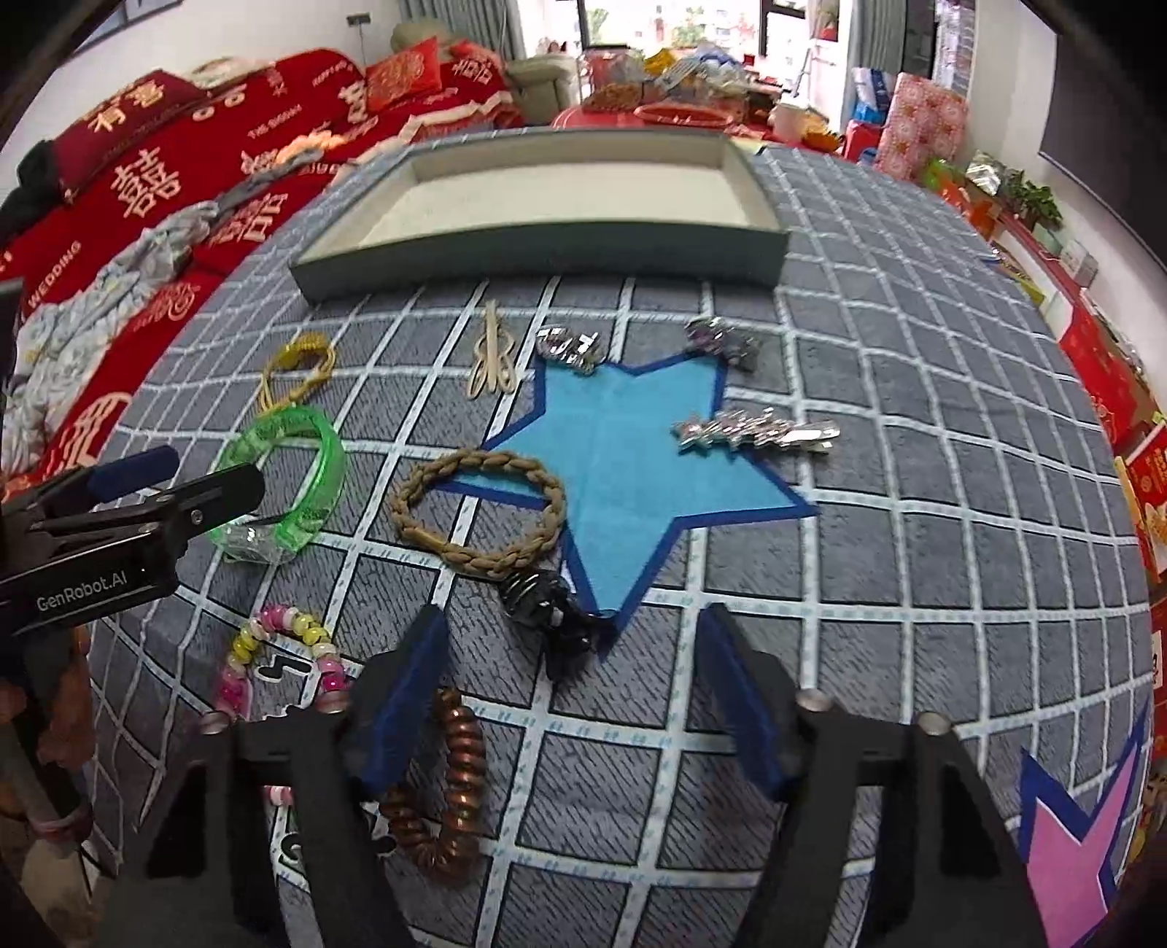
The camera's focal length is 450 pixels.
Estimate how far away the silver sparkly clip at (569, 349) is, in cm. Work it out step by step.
Actual size ≈ 3.1 cm
Edges: (535, 344), (605, 356)
Size in the image = √((605 - 535)² + (356 - 344)²) = 71 px
Distance from the camera = focal length · actual size / size in the image = 450 · 3.1 / 71 = 19.6 cm
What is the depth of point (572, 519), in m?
0.149
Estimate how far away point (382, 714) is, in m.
0.074
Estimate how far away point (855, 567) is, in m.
0.129
